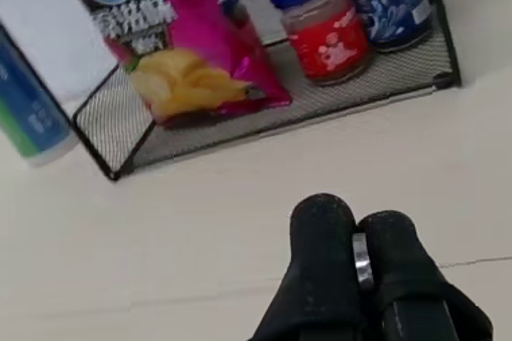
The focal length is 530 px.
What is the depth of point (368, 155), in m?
0.348
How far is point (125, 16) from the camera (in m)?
0.390
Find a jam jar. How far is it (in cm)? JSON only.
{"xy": [322, 23], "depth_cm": 40.5}
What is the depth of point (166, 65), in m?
0.412
